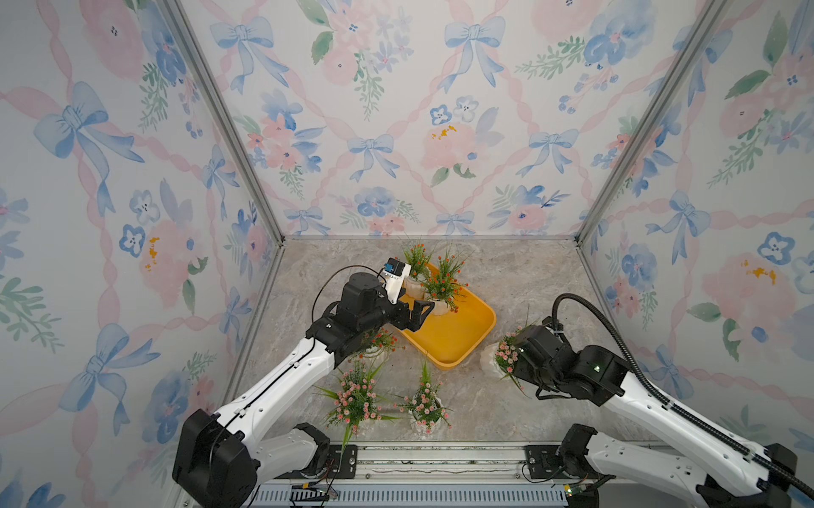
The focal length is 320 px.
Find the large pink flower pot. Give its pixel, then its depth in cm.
(357, 401), 69.3 cm
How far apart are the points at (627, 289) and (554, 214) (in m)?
0.355
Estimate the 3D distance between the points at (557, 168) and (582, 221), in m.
0.283
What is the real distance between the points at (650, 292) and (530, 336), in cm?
59.3
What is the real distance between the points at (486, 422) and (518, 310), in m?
0.370
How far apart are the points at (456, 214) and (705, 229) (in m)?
0.695
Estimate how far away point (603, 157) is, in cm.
100.5
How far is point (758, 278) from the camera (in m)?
0.619
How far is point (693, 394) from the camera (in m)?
0.772
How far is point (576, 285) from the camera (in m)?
1.090
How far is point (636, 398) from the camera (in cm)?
46.8
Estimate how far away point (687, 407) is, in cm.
45.4
